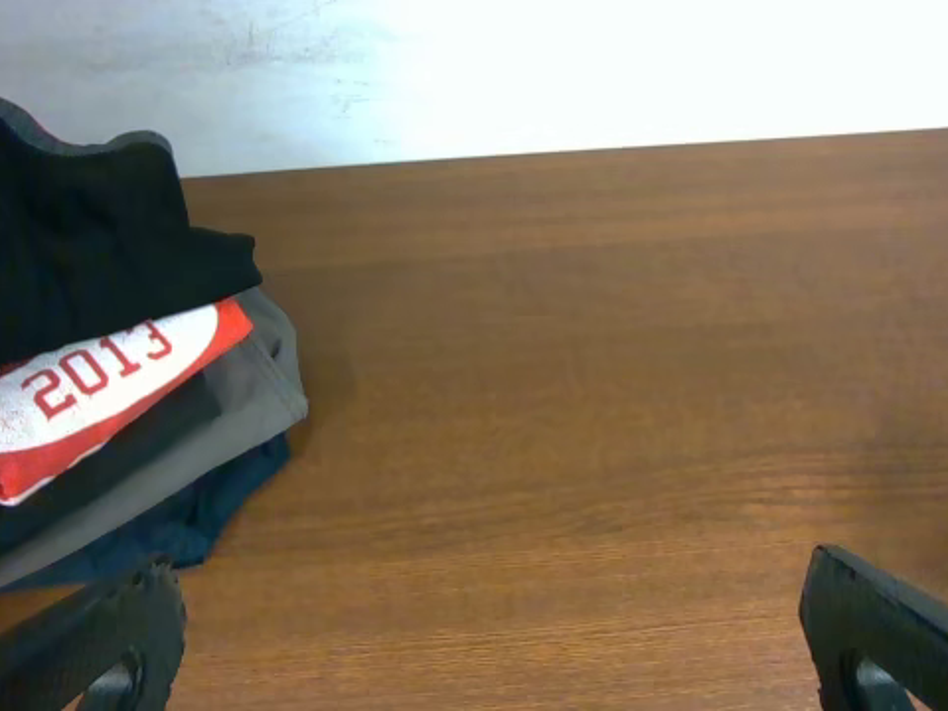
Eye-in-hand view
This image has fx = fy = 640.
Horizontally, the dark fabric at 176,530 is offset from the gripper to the left.
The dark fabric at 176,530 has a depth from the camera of 0.395m.
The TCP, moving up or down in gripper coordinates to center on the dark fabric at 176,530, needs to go 0.198m down.
